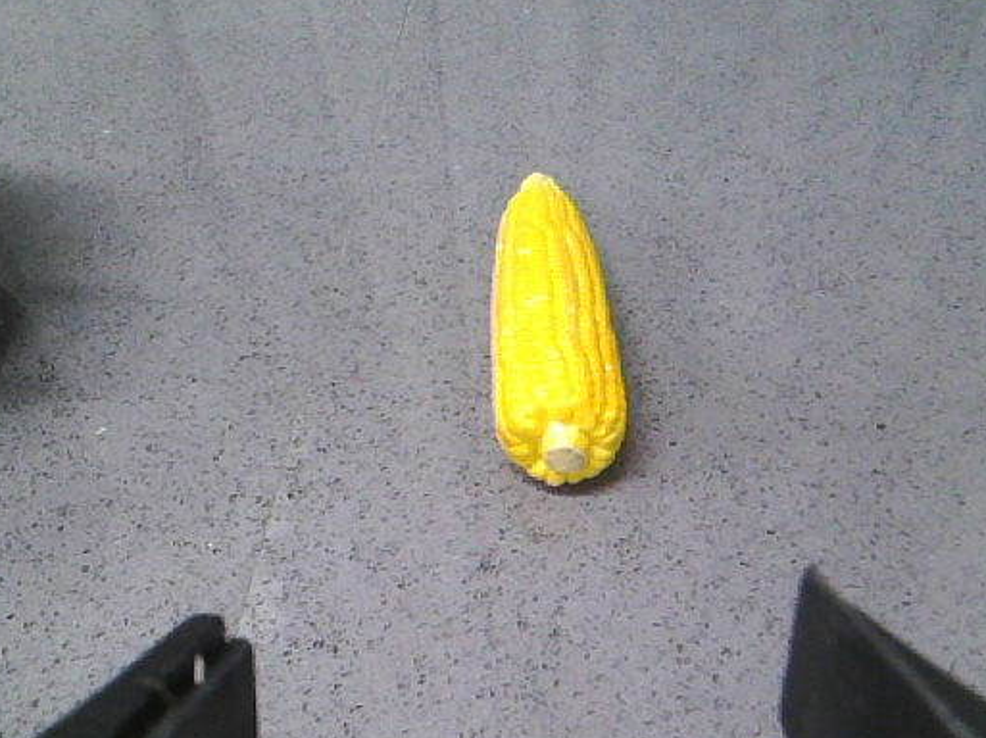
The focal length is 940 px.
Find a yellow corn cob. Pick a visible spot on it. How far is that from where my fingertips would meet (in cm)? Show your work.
Where the fingertips would meet: pixel (519, 675), depth ≈ 11.7 cm
Yellow corn cob: pixel (560, 385), depth ≈ 33.8 cm
Ahead = object depth − fingertip depth = 33.8 − 11.7 = 22.1 cm
Right of the fingertips ≈ 2.0 cm
Down from the fingertips ≈ -4.3 cm
Total distance = √(ahead² + right² + down²) = √(22.1² + 2.0² + (-4.3)²) = 22.6 cm
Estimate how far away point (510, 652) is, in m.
0.32
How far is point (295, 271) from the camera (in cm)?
46.1
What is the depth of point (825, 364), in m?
0.41
